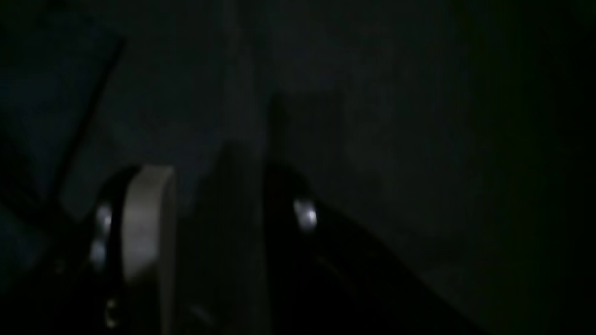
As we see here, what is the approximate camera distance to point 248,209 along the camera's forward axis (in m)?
0.250

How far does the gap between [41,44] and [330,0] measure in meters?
0.172

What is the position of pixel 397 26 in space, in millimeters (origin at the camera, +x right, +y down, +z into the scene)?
(58, -85, 298)

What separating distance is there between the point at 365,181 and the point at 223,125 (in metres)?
0.087

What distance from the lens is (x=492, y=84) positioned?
305 millimetres

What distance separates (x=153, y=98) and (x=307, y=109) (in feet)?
0.292

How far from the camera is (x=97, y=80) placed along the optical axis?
0.244m

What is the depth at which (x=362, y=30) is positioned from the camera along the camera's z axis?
0.959 feet

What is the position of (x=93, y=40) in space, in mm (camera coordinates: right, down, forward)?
(-117, -73, 249)

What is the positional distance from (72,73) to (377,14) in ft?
0.606

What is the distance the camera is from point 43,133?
226 mm

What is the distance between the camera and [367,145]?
27.6 centimetres

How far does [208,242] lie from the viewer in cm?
24.0

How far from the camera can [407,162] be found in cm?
27.9

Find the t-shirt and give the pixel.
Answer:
(3, 227)

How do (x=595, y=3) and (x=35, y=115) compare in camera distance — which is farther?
(x=595, y=3)
